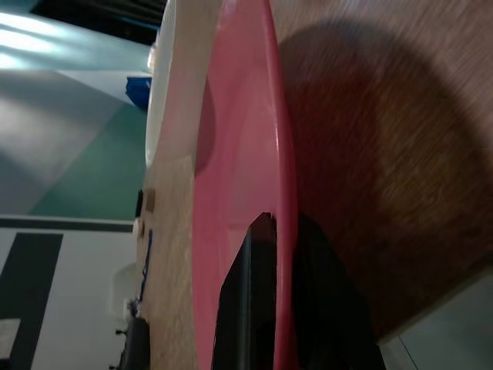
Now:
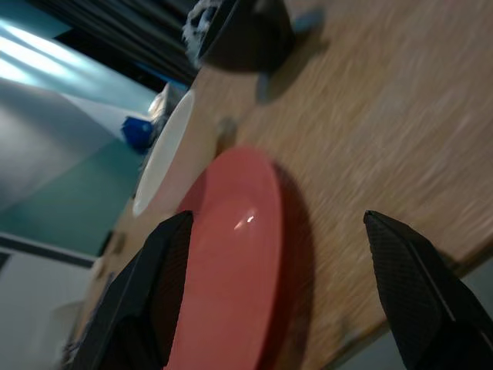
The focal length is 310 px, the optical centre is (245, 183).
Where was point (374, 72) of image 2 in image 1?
out of view
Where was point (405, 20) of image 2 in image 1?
out of view
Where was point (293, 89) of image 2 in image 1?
out of view
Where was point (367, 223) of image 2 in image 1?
on the gripper
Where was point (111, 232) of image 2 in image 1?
[141, 192]
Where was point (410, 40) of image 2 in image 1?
out of view
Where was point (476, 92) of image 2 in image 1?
out of view
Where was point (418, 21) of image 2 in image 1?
out of view
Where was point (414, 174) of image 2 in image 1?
out of view
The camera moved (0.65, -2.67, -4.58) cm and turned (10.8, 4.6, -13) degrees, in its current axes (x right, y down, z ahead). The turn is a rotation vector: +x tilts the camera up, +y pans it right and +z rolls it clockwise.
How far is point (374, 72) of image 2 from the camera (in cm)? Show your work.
Same point in image 1: out of view, so can't triangulate
Depth by eye ≈ 17.0 cm
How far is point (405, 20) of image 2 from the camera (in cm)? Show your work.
Same point in image 1: out of view, so can't triangulate
Depth by eye ≈ 16.6 cm
